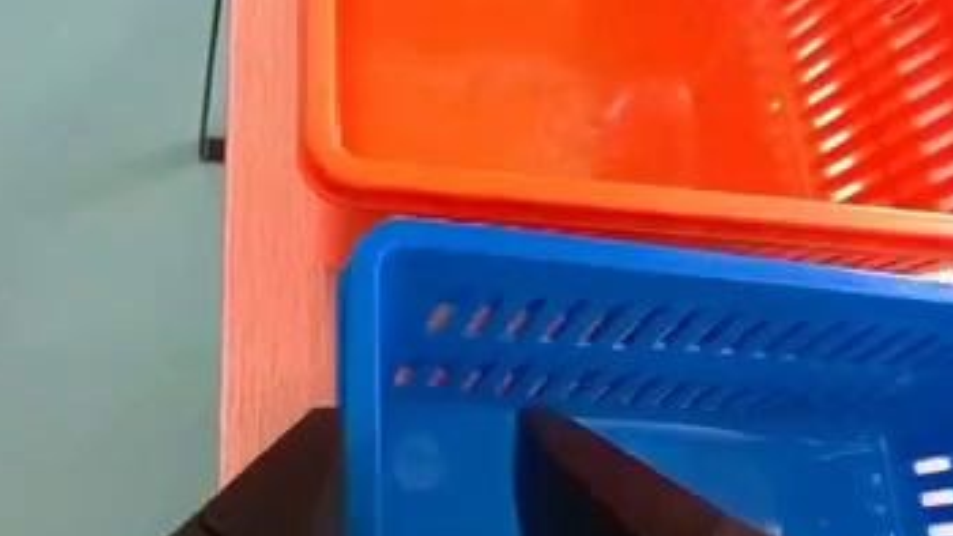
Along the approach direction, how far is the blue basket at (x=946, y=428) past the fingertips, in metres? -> 0.069 metres.
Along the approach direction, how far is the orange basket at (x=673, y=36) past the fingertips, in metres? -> 0.153 metres.
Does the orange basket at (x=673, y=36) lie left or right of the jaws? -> Right.
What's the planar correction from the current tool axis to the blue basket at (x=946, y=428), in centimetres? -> Right by 11.0 centimetres; down by 3.3 centimetres.
